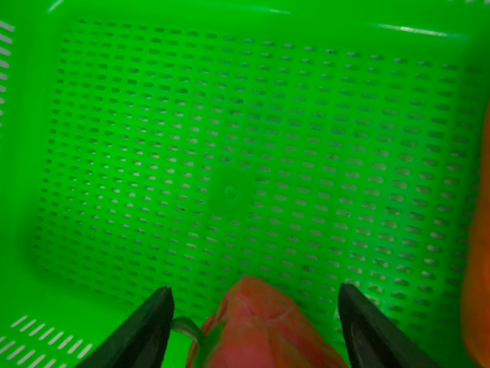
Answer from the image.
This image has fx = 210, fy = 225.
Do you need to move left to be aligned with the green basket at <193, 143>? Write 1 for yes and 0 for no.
1
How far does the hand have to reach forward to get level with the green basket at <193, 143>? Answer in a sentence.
Along where the gripper points, the separation between its tips and the green basket at <193, 143> is 6.3 cm.
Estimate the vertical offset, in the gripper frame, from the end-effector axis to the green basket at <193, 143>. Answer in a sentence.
The up/down move of the end effector in its own frame that lines it up with the green basket at <193, 143> is 4.7 cm up.
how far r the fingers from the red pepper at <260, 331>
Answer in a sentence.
The gap between the jaw tips and the red pepper at <260, 331> is about 2.0 cm.
